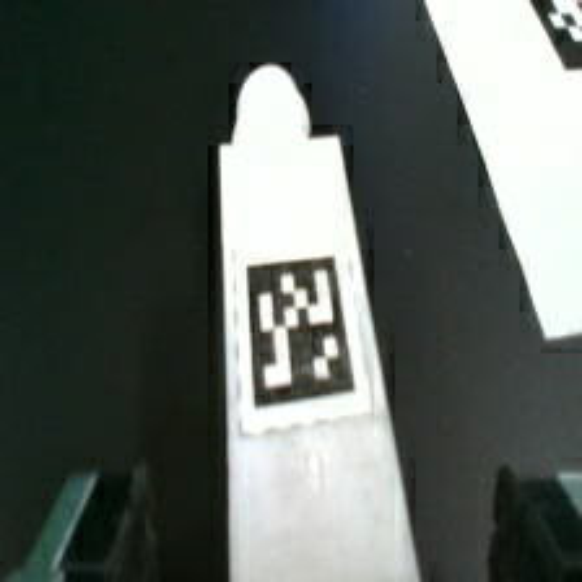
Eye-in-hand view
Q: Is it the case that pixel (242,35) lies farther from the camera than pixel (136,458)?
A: Yes
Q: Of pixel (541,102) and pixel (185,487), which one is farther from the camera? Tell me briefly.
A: pixel (541,102)
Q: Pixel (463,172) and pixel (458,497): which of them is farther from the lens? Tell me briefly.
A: Pixel (463,172) is the farther one.
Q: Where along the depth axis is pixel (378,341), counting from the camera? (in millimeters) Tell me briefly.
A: About 119 millimeters from the camera.
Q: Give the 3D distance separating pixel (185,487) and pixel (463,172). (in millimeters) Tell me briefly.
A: Around 111 millimeters, point to point.
